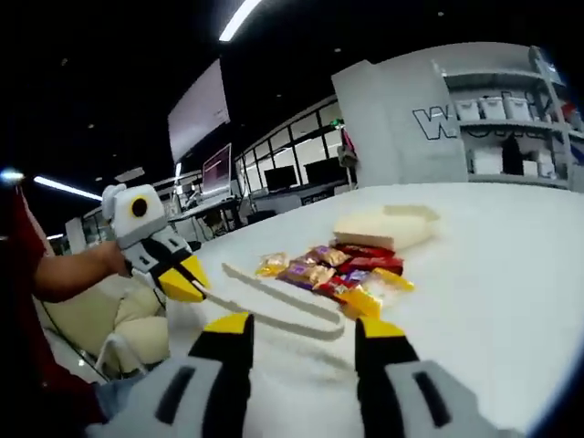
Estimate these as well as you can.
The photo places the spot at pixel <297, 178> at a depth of 4.61 m.
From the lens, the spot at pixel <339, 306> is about 0.19 m away.
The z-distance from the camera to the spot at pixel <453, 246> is 0.22 m.
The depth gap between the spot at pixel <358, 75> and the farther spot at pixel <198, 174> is 3.59 m.
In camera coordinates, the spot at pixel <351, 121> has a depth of 2.47 m.
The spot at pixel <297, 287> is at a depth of 0.24 m.
